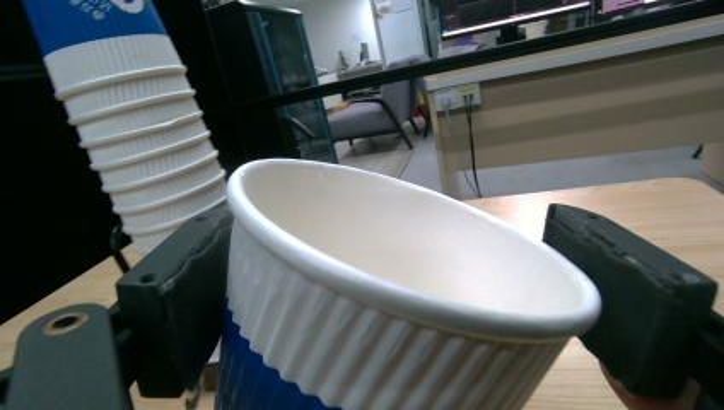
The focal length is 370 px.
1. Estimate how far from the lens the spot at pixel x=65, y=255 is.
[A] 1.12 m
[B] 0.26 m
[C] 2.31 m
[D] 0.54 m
A
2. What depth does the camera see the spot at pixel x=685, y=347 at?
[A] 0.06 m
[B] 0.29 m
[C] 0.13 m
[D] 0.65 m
A
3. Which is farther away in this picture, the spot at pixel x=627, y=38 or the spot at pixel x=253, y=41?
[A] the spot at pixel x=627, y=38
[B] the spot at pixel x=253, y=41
B
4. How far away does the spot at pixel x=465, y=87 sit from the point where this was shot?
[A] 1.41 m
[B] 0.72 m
A
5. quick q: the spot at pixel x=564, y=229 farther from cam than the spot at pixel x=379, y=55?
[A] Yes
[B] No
B
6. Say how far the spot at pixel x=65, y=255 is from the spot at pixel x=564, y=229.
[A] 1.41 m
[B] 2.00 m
A
